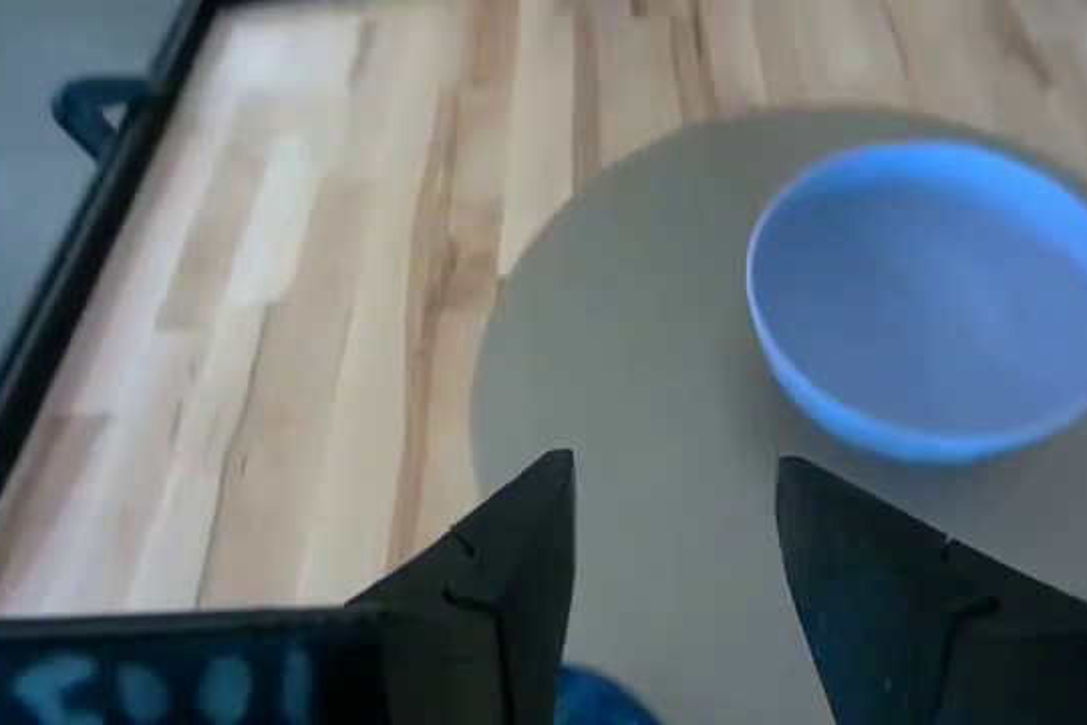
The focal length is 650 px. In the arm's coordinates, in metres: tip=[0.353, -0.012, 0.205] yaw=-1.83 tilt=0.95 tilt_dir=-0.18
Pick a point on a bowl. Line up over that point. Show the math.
Bowl: pixel (947, 305)
Where the gripper would land: (705, 677)
Error right in the image ~ 0.134 m
Error up in the image ~ 0.164 m
Image right, in the arm's axes = (cos(yaw), sin(yaw)) = (cos(-1.83), sin(-1.83)) = (-0.256, -0.967)
Image up, in the arm's axes = (-sin(yaw), cos(yaw)) = (0.967, -0.256)
Move = error right * image right + error up * image up = 0.134 * (-0.256, -0.967) + 0.164 * (0.967, -0.256) = (0.124, -0.172) m
Goal = tip + move = (0.353, -0.012) + (0.124, -0.172) = (0.477, -0.184) m
Distance to move = sqrt(0.124**2 + (-0.172)**2) = 0.212 m
Lined up already (within 0.02 m)? 0.212 >= 0.02, so no
